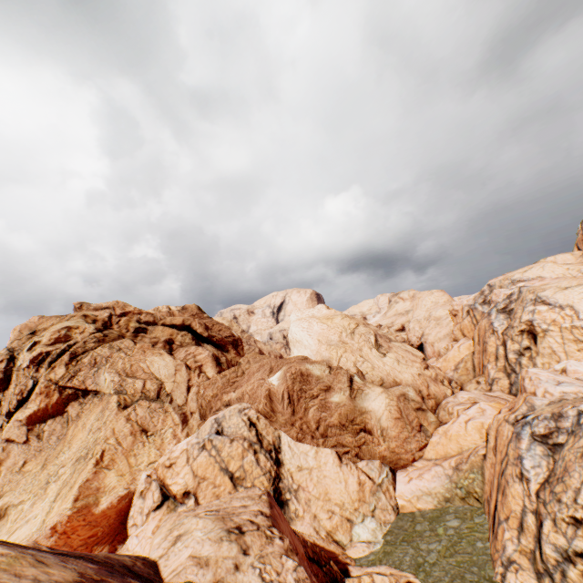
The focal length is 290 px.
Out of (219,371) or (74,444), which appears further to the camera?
(219,371)

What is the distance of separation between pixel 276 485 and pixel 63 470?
1957 centimetres

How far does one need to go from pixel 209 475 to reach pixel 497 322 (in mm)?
38784

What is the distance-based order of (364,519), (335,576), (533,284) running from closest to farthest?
(335,576)
(364,519)
(533,284)

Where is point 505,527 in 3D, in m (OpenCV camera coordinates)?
(11.46, 12.68, 15.64)

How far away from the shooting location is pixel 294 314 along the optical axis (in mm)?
50094

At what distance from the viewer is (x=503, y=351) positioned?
1406 inches

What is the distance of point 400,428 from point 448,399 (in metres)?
8.67

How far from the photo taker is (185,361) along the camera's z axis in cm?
3928

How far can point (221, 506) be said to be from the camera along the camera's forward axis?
28.5 ft

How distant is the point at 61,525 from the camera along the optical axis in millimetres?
23141

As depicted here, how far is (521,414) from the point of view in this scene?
18.1m

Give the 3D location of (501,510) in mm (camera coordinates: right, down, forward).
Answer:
(11739, 12248, 16297)

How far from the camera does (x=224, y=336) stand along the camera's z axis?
52000mm

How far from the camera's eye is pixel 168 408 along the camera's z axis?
107 ft

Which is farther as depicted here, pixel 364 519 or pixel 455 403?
pixel 455 403

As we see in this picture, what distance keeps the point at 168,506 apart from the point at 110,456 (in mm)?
7520

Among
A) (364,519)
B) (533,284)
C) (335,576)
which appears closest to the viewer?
(335,576)

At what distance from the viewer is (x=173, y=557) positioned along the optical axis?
6629mm

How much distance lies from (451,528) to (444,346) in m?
46.4

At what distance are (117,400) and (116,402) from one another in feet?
0.93

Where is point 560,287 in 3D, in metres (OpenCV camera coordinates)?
(29.93, -0.46, 32.41)
